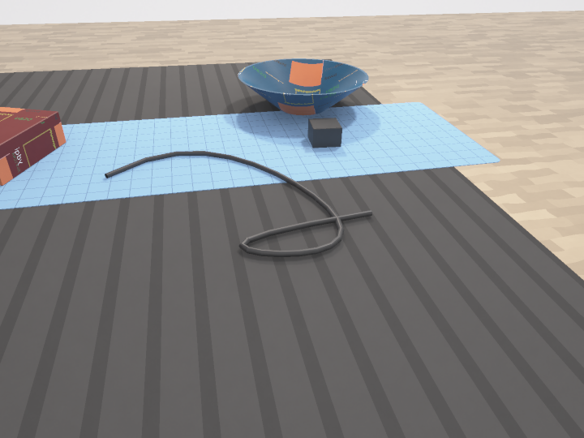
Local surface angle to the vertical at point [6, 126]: 90°
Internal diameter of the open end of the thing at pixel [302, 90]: 168 mm
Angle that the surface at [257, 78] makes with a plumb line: 51°
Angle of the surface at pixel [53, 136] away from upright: 0°
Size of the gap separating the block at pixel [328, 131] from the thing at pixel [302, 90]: 29 mm
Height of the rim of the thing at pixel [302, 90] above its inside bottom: 40 mm
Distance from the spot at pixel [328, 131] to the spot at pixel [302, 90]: 181 mm
